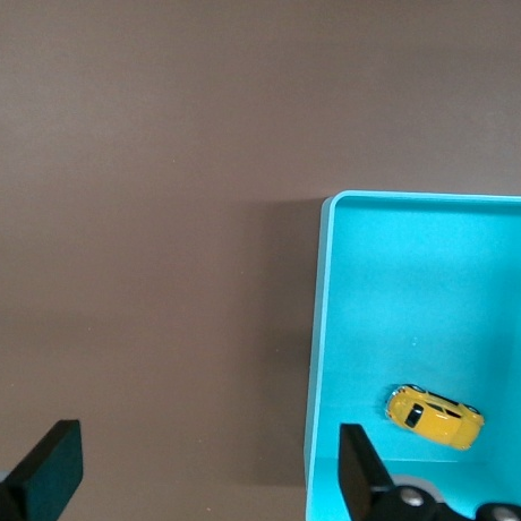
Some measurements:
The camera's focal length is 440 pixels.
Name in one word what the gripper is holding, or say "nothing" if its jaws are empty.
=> Nothing
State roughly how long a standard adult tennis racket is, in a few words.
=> About 69 centimetres (27 inches)
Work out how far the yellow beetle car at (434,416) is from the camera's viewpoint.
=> 45.5 cm
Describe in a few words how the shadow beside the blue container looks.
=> Soft-edged and darker brown
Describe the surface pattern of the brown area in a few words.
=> Plain brown, with no bold pattern
